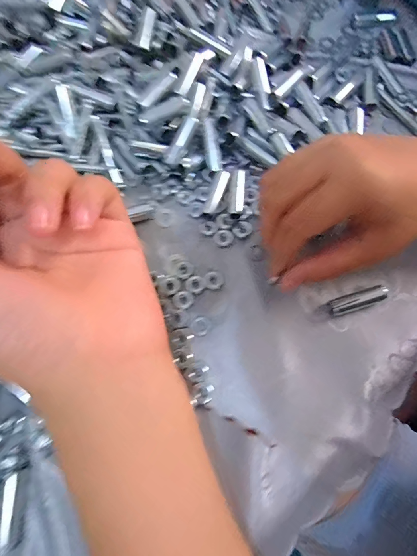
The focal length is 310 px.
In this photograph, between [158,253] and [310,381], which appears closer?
[310,381]

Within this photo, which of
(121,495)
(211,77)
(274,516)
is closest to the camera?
(121,495)

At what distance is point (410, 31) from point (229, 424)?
38.0cm

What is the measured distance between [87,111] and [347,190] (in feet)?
0.694

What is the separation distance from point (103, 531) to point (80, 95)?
0.930ft

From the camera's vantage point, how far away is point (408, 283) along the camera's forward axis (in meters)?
0.227

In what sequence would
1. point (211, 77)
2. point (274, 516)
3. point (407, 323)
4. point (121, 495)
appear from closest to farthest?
point (121, 495) < point (274, 516) < point (407, 323) < point (211, 77)

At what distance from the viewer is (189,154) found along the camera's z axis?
251 millimetres

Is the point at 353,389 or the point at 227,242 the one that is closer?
the point at 353,389

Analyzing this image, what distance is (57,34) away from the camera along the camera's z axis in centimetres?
27.6

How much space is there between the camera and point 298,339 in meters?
0.220

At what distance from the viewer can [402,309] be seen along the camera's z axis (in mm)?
222

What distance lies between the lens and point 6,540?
18.2 centimetres

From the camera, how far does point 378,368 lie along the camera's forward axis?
0.691 ft

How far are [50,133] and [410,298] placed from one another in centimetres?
29.3

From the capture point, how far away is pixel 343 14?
1.027 feet

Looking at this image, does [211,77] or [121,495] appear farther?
[211,77]

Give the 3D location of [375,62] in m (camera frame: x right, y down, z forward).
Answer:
(0.146, -0.189, 0.274)

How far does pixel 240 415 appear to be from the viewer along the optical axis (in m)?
0.203

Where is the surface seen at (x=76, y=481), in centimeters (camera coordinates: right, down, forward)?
(-5.1, 7.9, 12.3)

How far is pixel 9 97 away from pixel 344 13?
1.062 ft

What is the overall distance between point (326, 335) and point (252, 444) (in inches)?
3.46

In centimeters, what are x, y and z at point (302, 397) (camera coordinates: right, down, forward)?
(6.2, 7.9, 20.7)
